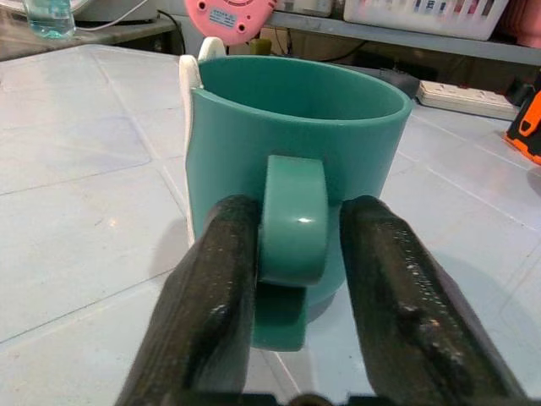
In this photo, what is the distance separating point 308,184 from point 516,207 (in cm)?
25.0

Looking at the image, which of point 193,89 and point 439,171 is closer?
point 193,89

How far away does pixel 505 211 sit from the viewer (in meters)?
0.250

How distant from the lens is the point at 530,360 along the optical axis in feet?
0.473

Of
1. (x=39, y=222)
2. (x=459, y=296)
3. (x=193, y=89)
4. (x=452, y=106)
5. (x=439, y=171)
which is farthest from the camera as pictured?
(x=452, y=106)

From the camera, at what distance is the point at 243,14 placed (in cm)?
46.9

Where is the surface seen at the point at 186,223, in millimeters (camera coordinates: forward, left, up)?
(193, 47, -15)

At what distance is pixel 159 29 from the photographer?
0.766 metres

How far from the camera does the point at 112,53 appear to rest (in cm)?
53.1

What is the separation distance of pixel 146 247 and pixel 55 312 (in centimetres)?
4.9

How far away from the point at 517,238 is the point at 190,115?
0.745 feet

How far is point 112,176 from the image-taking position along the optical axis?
228mm

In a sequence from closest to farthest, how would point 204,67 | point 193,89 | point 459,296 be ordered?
point 459,296 → point 193,89 → point 204,67

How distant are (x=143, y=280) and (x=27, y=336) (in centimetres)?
4.6

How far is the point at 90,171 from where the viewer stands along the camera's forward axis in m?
0.230

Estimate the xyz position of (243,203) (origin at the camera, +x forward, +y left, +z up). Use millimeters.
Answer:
(92, 7, -1)

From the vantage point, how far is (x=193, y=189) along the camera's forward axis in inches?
5.47

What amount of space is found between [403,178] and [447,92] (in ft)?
0.830

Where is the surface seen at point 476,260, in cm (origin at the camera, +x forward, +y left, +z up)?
(19.8, -12.2, -3.7)

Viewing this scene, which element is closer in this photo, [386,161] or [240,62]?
[386,161]

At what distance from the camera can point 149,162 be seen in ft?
0.816

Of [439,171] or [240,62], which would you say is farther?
[439,171]

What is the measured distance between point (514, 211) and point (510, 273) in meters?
0.084
